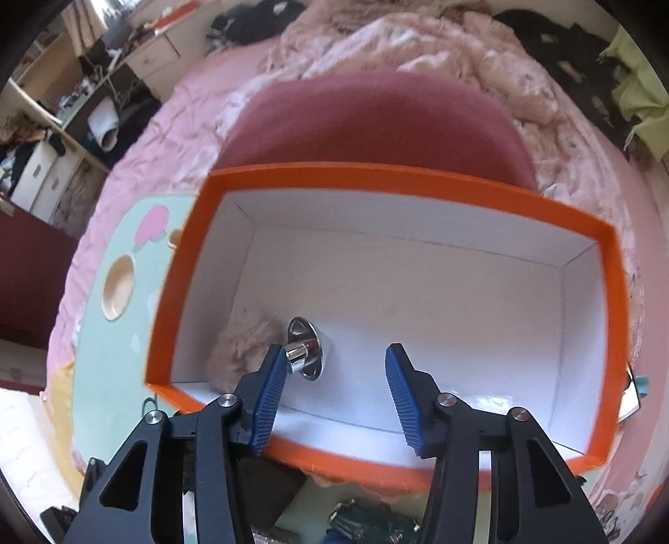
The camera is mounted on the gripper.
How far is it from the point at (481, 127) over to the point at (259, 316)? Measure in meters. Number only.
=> 0.207
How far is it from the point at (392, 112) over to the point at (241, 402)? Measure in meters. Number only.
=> 0.201
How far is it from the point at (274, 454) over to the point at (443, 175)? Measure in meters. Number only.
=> 0.140
